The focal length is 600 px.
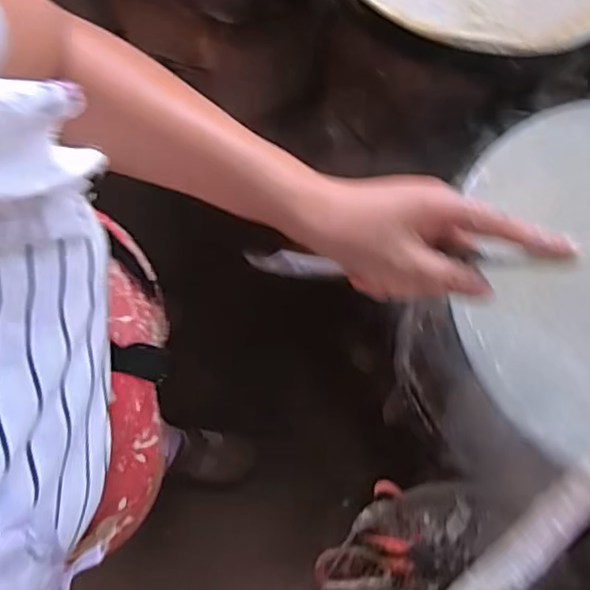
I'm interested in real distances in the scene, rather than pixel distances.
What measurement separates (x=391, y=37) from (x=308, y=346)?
0.797 metres

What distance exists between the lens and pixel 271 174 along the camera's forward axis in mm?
337

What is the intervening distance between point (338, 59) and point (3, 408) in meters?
0.562

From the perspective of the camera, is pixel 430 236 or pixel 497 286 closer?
pixel 430 236

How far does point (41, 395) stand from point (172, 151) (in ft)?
0.474

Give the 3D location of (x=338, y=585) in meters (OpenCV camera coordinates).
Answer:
(0.058, 0.348, 0.807)

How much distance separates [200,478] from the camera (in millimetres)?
1235

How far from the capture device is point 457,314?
52.3 cm

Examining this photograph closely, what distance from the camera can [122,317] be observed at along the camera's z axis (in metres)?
0.529

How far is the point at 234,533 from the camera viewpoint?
4.211 feet

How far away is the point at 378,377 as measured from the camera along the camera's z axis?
1.247 metres

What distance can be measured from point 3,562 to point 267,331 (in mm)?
1052

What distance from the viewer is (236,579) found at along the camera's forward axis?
4.077 feet

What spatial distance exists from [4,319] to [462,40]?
0.471 metres

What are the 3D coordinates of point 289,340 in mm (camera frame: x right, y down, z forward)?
(-7, 84, 1297)

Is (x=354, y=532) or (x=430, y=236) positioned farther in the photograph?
(x=354, y=532)

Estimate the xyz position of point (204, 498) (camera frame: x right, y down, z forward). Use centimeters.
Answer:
(-17.7, 39.9, 132.8)

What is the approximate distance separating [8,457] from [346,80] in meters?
0.606

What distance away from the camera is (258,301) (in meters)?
1.306

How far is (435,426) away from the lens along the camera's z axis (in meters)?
0.749

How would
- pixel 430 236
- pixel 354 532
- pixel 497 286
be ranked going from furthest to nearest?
pixel 354 532 > pixel 497 286 > pixel 430 236

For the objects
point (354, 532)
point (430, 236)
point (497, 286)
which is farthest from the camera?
point (354, 532)
